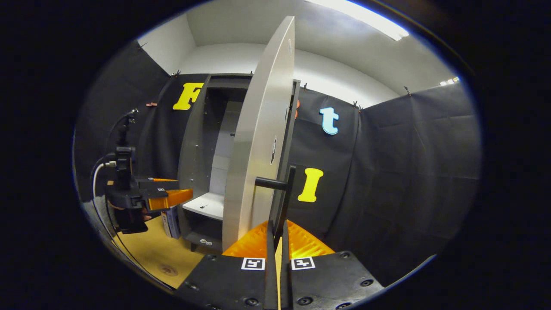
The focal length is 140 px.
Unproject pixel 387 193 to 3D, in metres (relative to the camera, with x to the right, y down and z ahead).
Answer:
(0.735, 0.269, 0.669)

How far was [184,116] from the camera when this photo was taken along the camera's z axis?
86.3 centimetres

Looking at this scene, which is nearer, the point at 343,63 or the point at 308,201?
the point at 308,201

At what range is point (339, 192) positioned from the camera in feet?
3.50

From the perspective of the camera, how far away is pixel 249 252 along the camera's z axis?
73 mm

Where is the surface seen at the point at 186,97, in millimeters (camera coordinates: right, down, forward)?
(-749, -574, 865)

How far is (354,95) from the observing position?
1200mm

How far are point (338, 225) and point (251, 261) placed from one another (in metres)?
1.23

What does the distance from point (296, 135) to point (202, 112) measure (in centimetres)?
70.0

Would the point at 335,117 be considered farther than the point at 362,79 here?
No

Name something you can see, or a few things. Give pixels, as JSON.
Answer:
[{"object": "round coaster", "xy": [168, 270]}, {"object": "cabinet door", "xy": [260, 142]}, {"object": "yellow table", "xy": [146, 254]}]

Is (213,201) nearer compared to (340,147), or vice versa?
(213,201)

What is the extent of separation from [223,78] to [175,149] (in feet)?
2.39

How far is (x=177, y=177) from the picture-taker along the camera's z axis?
416 millimetres

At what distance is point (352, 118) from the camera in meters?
1.10

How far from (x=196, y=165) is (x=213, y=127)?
23.5cm

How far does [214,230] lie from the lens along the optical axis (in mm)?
581

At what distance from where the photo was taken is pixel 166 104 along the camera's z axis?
32.52 inches
